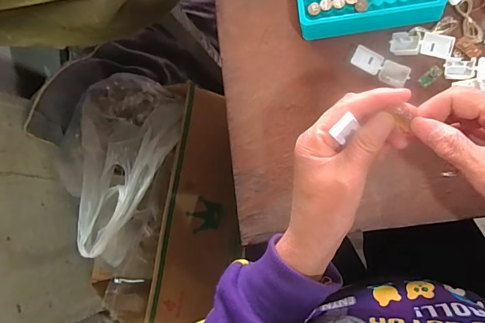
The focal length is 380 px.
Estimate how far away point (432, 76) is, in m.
0.342
